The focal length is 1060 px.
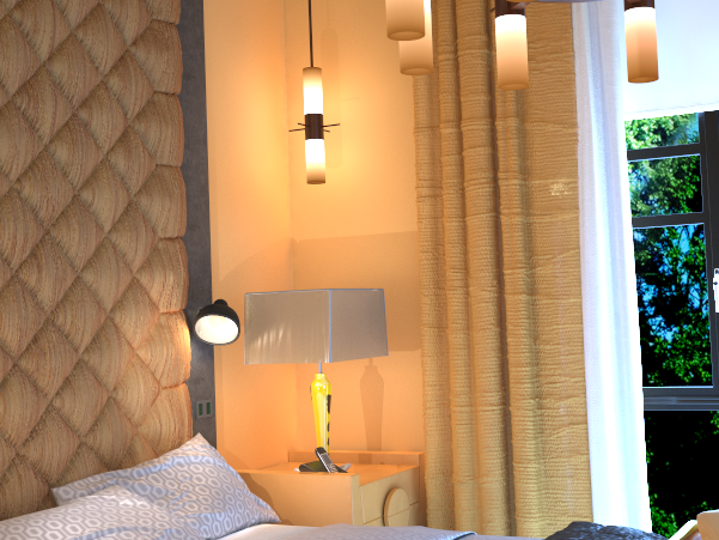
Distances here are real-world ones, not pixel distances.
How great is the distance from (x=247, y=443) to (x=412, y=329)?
0.90m

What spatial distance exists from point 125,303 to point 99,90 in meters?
0.80

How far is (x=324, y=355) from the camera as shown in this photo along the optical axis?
4.27 meters

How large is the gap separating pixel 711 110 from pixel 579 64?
0.62m

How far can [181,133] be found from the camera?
14.3 ft

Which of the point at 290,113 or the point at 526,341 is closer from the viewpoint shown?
the point at 526,341

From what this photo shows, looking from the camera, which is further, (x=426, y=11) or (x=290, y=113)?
(x=290, y=113)

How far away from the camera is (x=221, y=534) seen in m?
3.84

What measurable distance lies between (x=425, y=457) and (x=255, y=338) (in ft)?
2.97

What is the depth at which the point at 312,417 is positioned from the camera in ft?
16.8

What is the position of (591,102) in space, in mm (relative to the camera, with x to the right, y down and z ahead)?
(956, -691, 4310)

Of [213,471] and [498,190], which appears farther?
[498,190]

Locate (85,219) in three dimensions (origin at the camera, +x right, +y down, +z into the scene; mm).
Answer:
(-976, -180, 3856)

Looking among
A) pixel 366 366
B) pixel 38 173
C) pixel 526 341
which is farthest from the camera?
pixel 366 366

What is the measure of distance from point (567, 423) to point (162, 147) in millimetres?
1987

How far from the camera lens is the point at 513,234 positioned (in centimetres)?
440

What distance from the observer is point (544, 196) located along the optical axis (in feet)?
14.4

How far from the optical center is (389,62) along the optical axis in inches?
195

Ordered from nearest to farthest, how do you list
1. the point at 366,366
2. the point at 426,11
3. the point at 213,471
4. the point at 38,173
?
the point at 426,11 → the point at 38,173 → the point at 213,471 → the point at 366,366

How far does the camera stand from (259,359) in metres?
4.43

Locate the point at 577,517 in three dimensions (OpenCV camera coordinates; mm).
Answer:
(893, 1016, 4324)

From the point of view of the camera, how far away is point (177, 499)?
12.6 ft

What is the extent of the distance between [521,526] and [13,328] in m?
2.15
